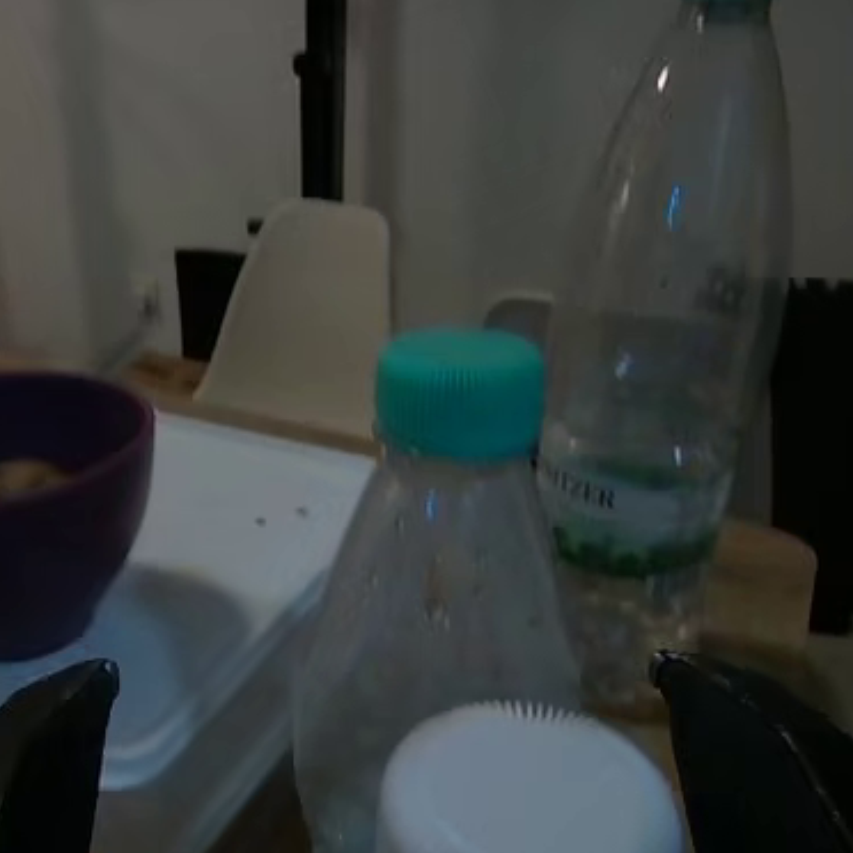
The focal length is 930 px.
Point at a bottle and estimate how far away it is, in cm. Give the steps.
Location: (668, 306)
Endpoints: (553, 311), (769, 362)
Size in pixels = √((769 − 553)² + (362 − 311)²) = 222 px
True size ≈ 7.0 cm
Depth = focal length × true size ÷ size in pixels = 930 × 7.0 ÷ 222 = 29.3 cm
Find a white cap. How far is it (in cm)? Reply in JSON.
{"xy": [530, 826], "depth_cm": 8.5}
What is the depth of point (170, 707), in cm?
26.2
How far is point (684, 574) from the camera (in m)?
0.331
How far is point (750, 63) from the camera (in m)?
0.271
